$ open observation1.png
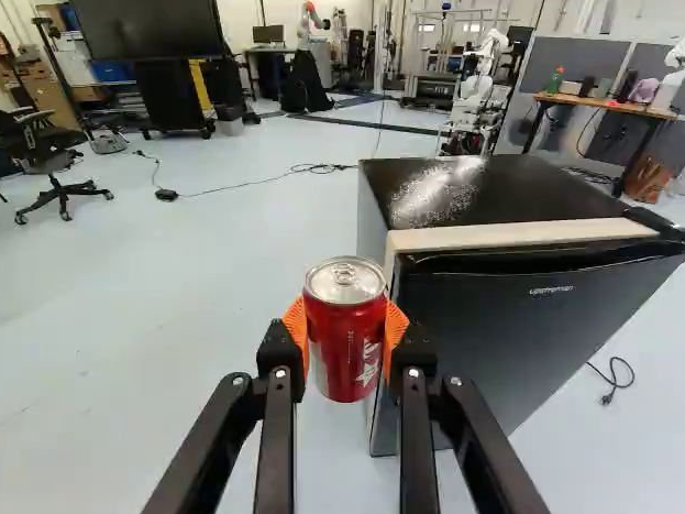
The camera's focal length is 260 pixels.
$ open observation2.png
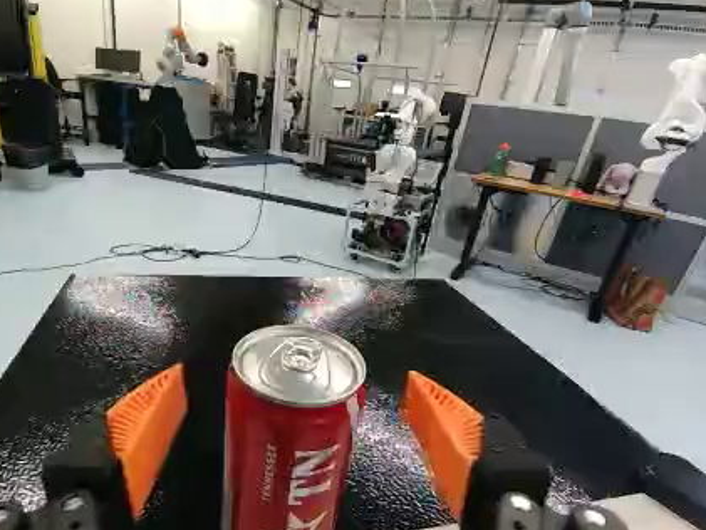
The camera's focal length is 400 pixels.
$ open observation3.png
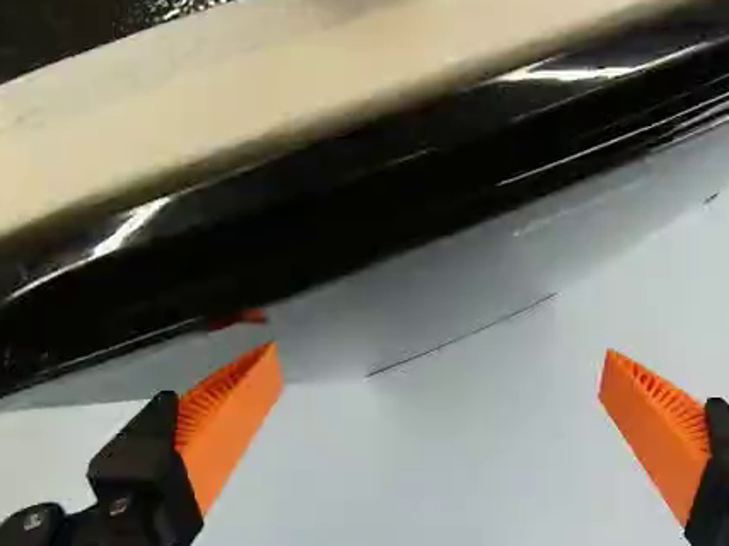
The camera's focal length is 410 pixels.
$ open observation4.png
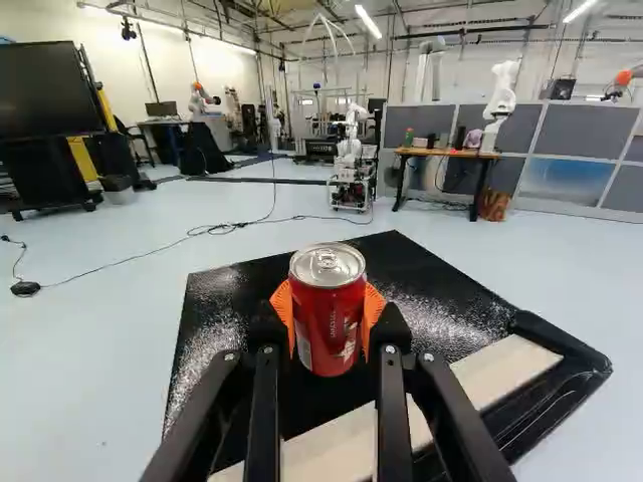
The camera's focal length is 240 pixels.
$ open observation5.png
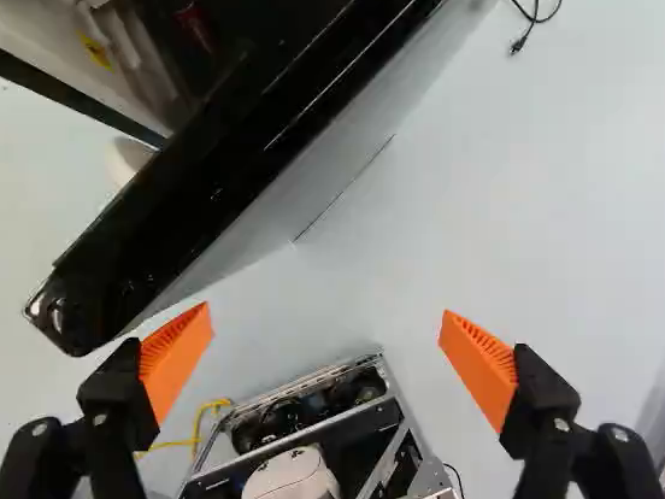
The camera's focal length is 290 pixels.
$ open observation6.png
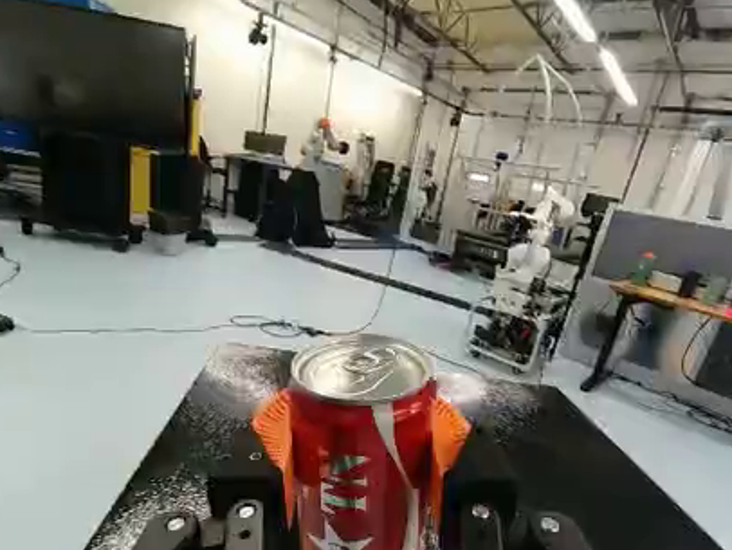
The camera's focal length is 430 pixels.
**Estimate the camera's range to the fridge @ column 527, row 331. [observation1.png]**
0.45 m

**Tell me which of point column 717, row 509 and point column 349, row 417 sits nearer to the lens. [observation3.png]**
point column 717, row 509

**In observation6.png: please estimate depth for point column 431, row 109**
7.99 m

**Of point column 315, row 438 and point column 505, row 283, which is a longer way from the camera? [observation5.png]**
point column 505, row 283

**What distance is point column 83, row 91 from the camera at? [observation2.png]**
5.96 m

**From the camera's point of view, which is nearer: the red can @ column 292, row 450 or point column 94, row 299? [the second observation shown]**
the red can @ column 292, row 450

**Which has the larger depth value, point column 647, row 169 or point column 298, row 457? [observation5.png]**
point column 647, row 169

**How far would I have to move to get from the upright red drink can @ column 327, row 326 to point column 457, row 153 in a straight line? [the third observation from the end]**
3.07 m

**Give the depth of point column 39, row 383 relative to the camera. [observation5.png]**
0.86 m

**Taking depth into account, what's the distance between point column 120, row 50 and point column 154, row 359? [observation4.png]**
6.75 m

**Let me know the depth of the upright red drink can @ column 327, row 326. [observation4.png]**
0.18 m

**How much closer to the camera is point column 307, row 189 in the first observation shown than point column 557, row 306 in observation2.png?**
0.56 m

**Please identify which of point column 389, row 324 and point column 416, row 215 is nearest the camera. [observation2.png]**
point column 389, row 324

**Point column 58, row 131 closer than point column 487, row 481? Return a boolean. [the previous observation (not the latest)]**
true

